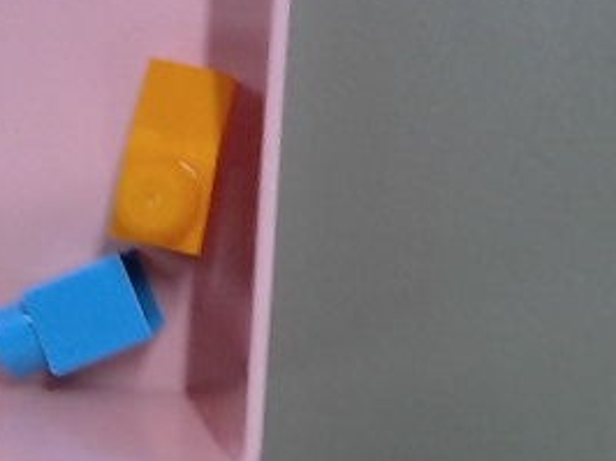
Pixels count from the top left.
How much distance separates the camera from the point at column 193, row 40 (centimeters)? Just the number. 39.2
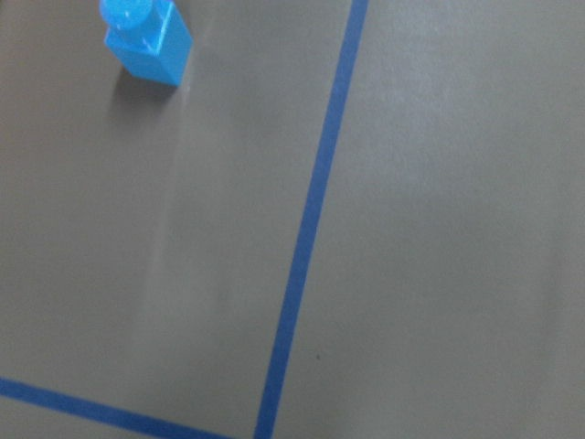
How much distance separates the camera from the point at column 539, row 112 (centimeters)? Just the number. 25.2
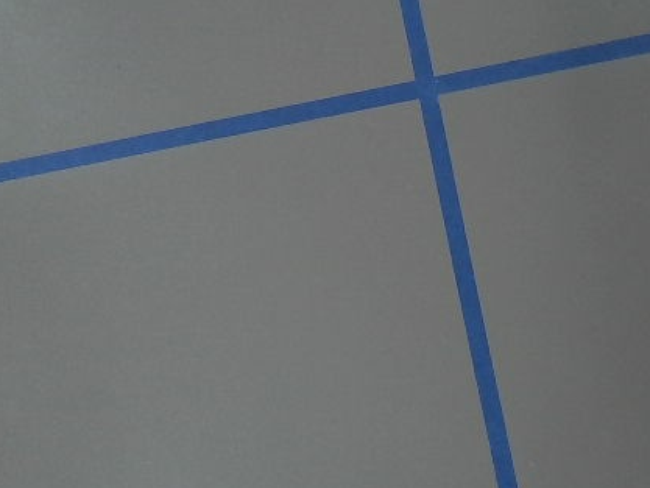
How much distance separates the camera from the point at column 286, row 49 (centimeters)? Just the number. 38.7
